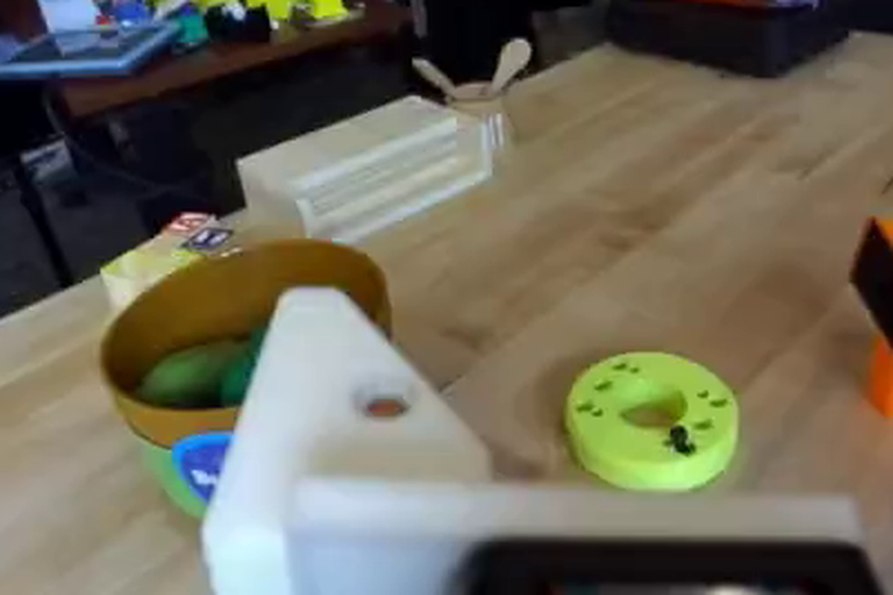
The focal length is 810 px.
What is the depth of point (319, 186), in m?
0.653
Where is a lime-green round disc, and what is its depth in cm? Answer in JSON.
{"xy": [642, 395], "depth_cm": 44.7}
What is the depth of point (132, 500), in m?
0.432
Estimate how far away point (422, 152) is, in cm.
71.3
